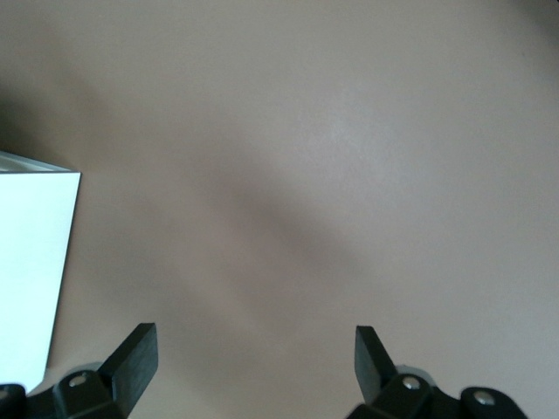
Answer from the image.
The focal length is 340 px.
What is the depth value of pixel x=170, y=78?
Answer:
around 465 millimeters
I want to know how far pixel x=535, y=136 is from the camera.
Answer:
around 430 millimeters
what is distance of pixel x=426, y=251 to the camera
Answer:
around 465 millimeters
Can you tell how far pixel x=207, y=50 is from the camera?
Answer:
around 455 millimeters
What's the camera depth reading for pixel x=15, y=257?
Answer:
around 413 millimeters
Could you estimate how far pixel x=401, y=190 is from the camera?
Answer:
around 456 millimeters
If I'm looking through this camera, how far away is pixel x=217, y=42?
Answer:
around 452 millimeters
